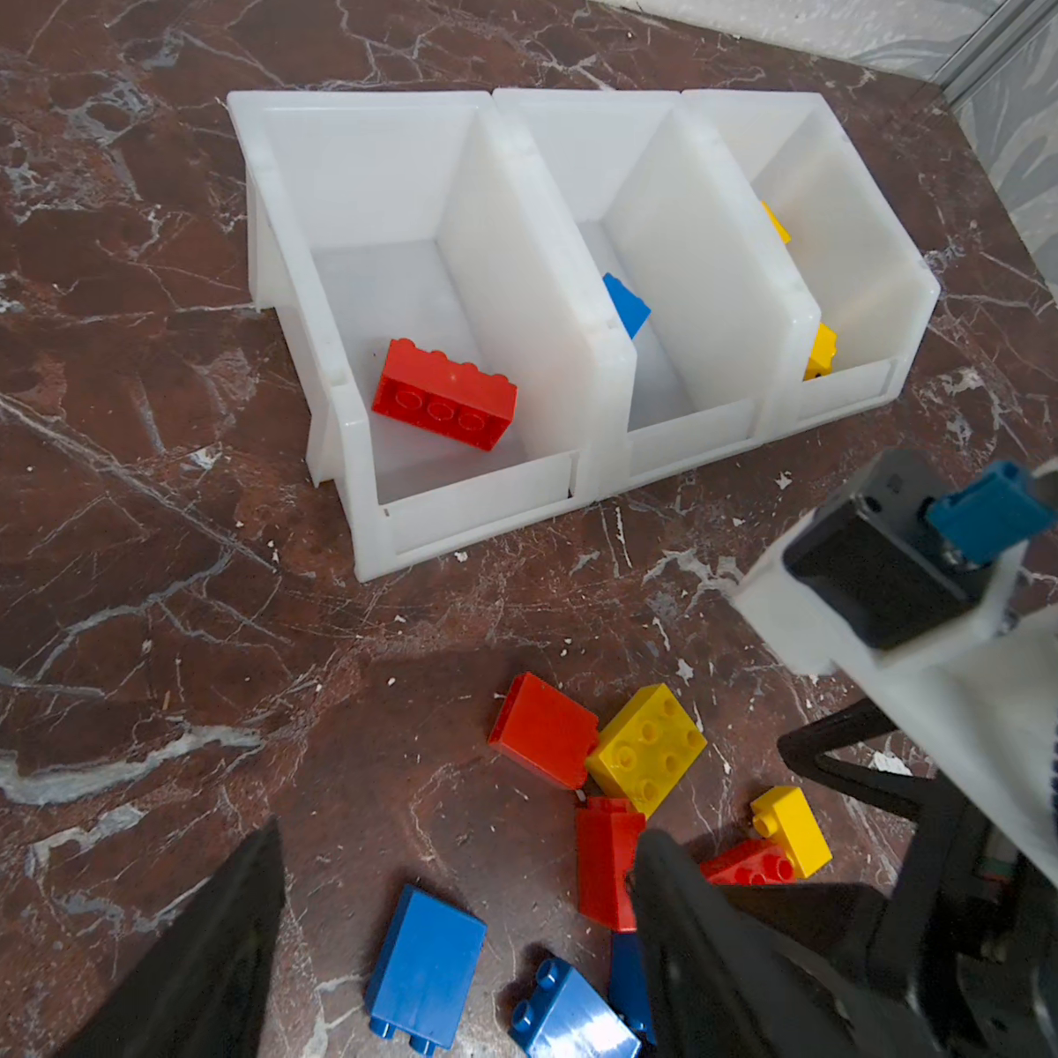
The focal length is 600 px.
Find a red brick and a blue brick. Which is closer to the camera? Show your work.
Red brick: at (444, 392), depth ~ 27.4 cm
Blue brick: at (424, 967), depth ~ 21.4 cm
Compare the depths: 21.4 < 27.4
Closer: blue brick
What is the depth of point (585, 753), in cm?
25.8
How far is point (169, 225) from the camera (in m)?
0.298
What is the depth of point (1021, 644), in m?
0.123
